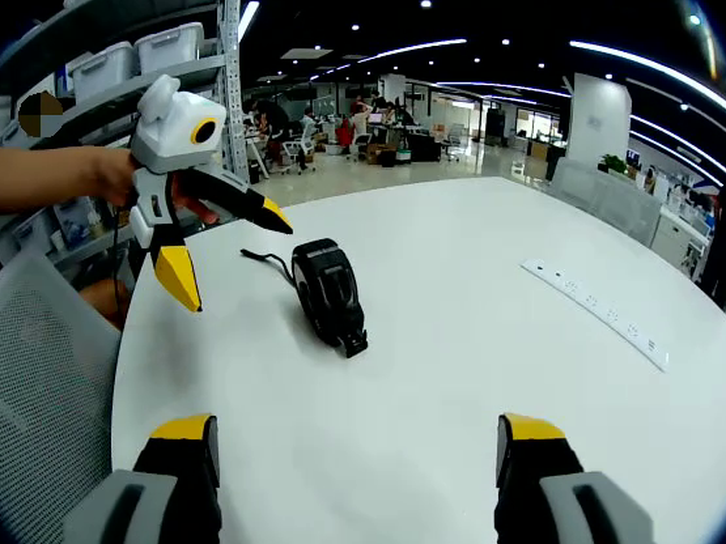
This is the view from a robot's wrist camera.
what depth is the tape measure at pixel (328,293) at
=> Seen from the camera, the tape measure at pixel (328,293) lies at a depth of 24.0 cm.
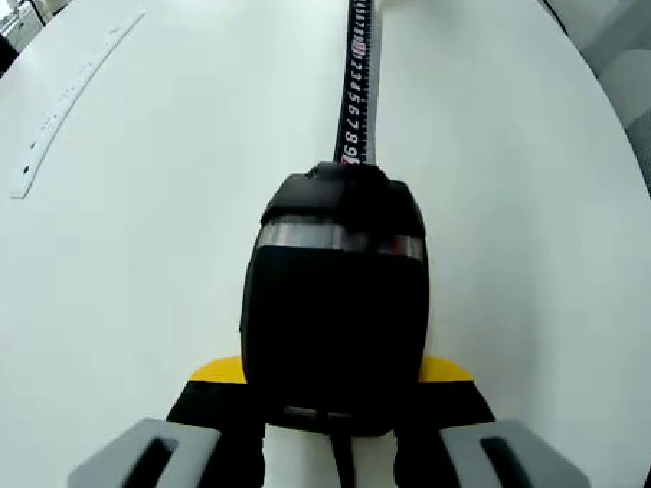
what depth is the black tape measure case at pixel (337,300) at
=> Seen from the camera, the black tape measure case at pixel (337,300) lies at a depth of 7.0 cm.
